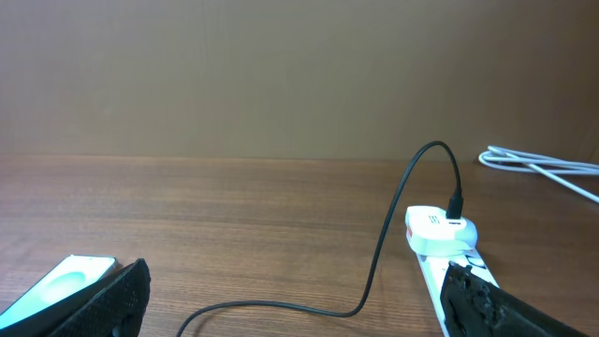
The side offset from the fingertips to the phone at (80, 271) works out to 25.0 centimetres to the left.
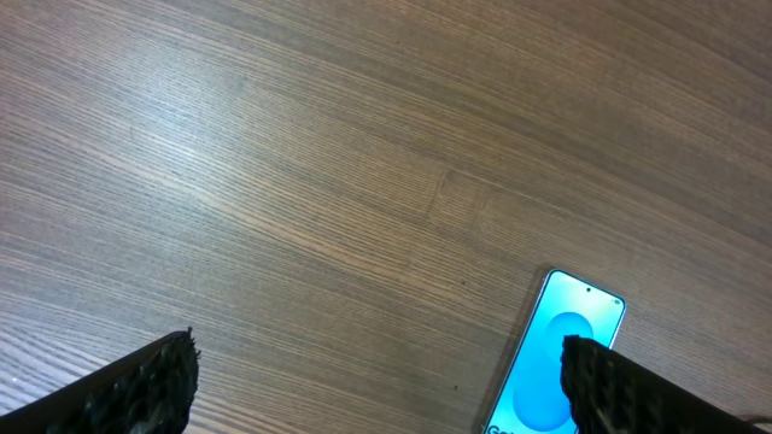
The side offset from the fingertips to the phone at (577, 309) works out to 14.9 centimetres to the right.
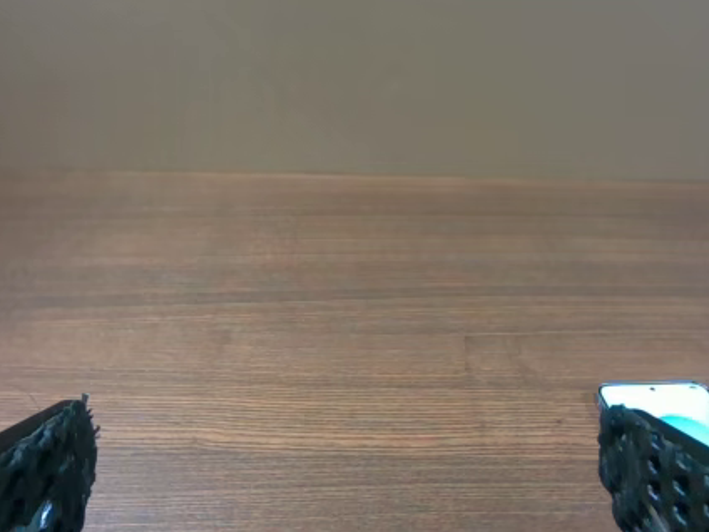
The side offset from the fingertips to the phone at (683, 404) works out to 19.6 centimetres to the right.
